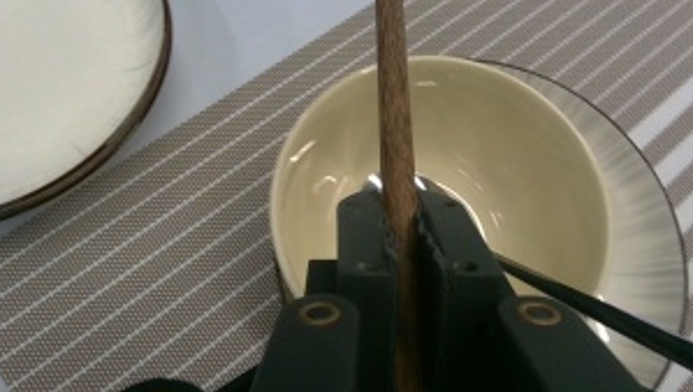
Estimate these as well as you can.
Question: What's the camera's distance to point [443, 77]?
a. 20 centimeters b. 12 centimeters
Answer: a.

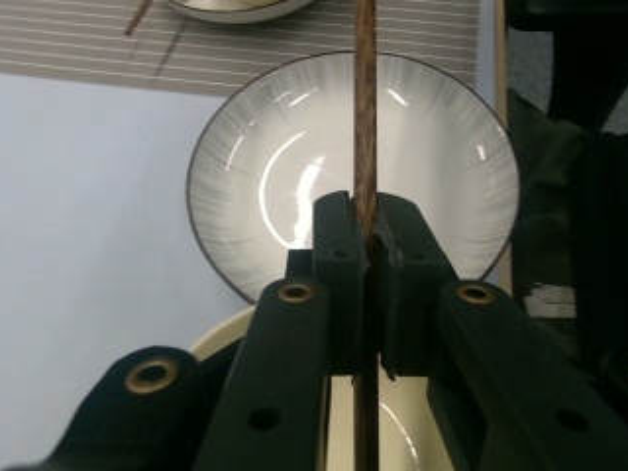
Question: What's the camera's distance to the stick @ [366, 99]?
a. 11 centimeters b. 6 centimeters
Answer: a.

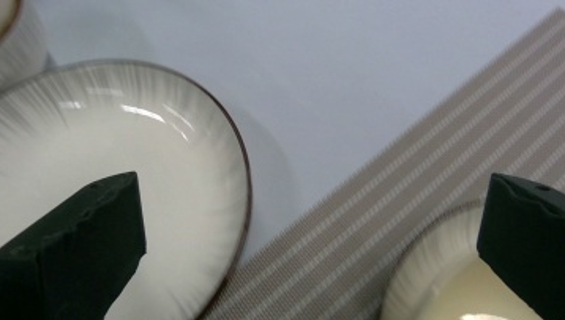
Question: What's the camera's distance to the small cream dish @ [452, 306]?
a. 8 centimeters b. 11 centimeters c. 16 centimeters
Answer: c.

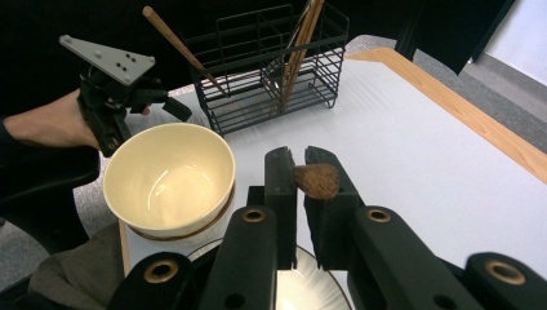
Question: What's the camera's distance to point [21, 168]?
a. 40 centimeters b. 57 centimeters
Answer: a.

